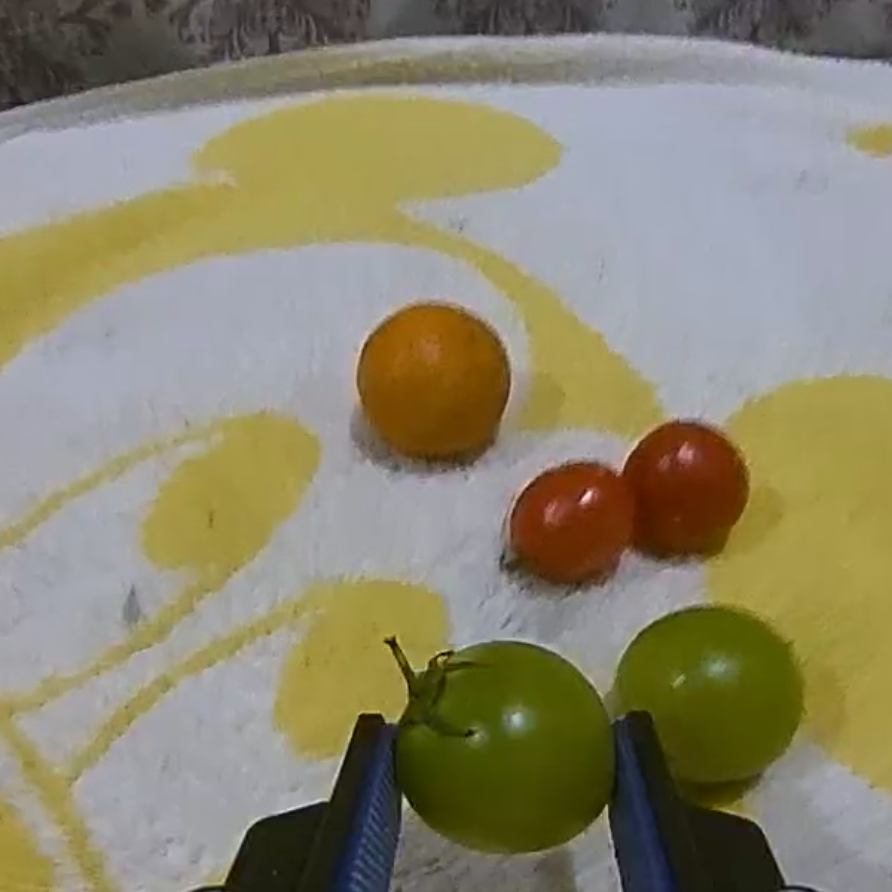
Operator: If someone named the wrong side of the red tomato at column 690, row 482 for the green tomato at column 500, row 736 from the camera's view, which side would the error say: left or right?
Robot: Right
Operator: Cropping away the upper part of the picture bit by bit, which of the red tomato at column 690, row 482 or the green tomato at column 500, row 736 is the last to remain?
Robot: The green tomato
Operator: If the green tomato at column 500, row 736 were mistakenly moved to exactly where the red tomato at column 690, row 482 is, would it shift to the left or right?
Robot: Right
